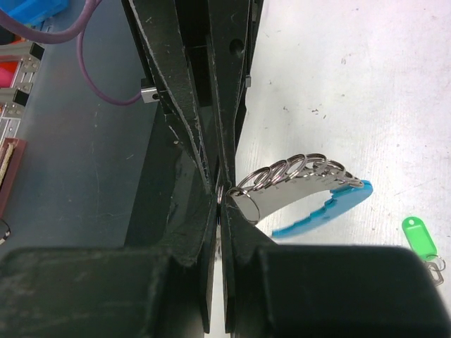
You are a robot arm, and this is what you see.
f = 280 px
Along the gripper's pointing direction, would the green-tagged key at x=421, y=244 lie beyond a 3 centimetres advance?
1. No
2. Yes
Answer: 2
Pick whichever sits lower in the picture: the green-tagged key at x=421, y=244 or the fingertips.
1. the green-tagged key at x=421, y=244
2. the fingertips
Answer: 1
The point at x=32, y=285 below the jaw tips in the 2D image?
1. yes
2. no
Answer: 1
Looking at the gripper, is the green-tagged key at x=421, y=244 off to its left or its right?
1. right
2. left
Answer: 1
